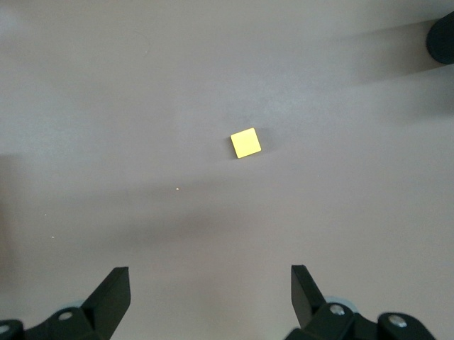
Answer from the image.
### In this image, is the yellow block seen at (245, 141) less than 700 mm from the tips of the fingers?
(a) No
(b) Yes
(b)

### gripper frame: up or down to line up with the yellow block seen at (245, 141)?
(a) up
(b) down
(a)

